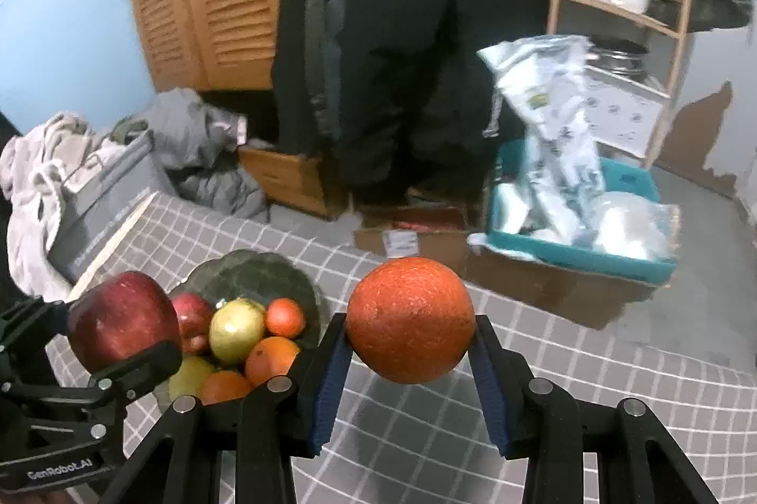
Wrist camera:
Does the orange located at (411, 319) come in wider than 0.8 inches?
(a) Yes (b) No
(a)
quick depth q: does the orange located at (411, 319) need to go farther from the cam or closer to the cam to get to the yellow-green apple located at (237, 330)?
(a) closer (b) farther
(b)
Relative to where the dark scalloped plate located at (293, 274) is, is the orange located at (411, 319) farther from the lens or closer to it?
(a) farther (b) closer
(b)
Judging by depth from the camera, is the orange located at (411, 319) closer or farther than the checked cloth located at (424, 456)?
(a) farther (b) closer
(b)
